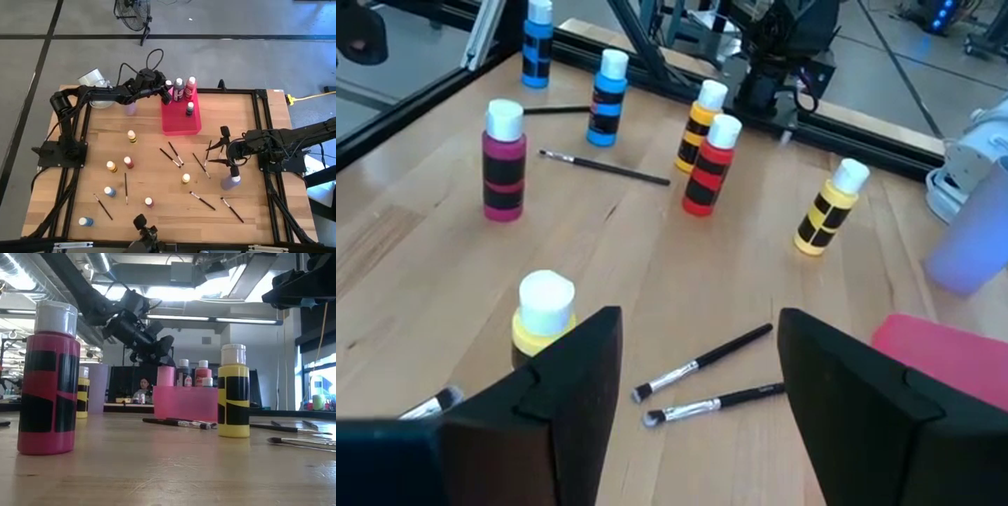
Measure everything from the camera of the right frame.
left or right the yellow bottle seen at (543, 312): Left.
the pink black-banded bottle seen at (504, 159) separation from fingertips: 29.2 cm.
fingertips to the yellow bottle seen at (543, 312) along approach axis: 10.3 cm.
